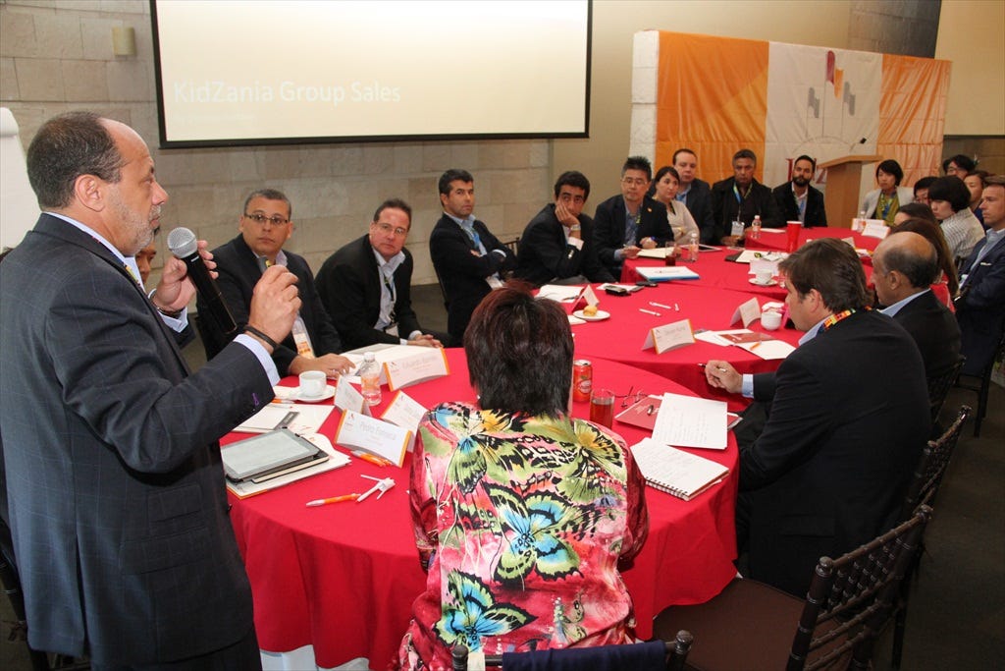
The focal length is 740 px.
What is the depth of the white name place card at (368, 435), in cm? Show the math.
Endpoints: (338, 427), (408, 449)
True span ≈ 20.6 cm
Span in pixels = √((408 − 338)² + (449 − 427)²) = 73 px
Distance from the camera = focal length × true span / span in pixels = 740 × 20.6 / 73 = 208.8 cm
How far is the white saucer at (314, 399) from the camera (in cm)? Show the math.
Endpoints: (290, 396), (335, 392)
True span ≈ 15.6 cm
Span in pixels = √((335 − 290)² + (396 − 392)²) = 45 px
Distance from the camera = focal length × true span / span in pixels = 740 × 15.6 / 45 = 256.5 cm
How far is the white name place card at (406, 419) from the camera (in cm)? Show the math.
Endpoints: (381, 414), (415, 438)
True span ≈ 12.7 cm
Span in pixels = √((415 − 381)² + (438 − 414)²) = 42 px
Distance from the camera = focal length × true span / span in pixels = 740 × 12.7 / 42 = 223.8 cm
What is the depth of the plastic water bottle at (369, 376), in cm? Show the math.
Endpoints: (370, 352), (370, 406)
True span ≈ 17.8 cm
Span in pixels = 406 − 352 = 54 px
Distance from the camera = focal length × true span / span in pixels = 740 × 17.8 / 54 = 243.9 cm
